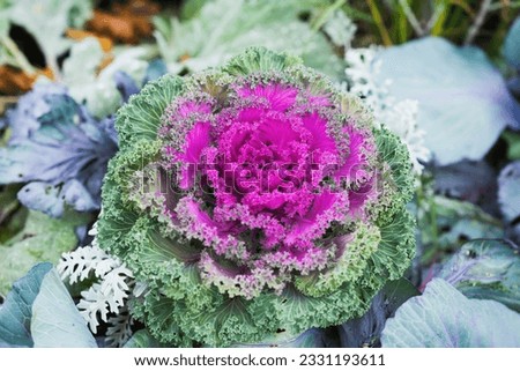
[request] How much distance separates the camera from the point at (x=34, y=201) in cm?
[reply] Around 109.6 centimeters
[request] Camera distance of the ornamental cabbage in cm?
[reply] Around 91.4 centimeters
[request] depth of the point at (x=145, y=224)
(in cm)
[reply] Around 93.0 centimeters
[request] In this picture, how far from the camera is the point at (x=210, y=180) in cm?
[reply] Around 93.3 centimeters
[request] Find the depth of the point at (x=255, y=265). (in cm)
[reply] Around 91.8 centimeters
[request] How far off is the ornamental cabbage at (x=254, y=202) from the point at (x=145, y=224) in cm?
[reply] Around 10.7 centimeters
